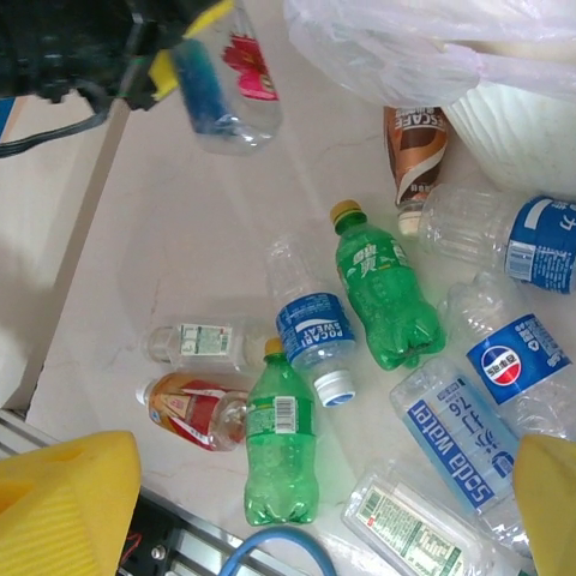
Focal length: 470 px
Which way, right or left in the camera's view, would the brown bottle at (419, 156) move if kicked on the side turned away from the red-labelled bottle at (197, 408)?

left

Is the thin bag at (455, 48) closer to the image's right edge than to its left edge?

yes

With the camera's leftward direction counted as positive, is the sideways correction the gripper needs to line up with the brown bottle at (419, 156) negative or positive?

negative

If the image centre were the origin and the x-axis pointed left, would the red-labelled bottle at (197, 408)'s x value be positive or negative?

positive

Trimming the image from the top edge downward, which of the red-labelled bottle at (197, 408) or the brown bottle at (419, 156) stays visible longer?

the red-labelled bottle

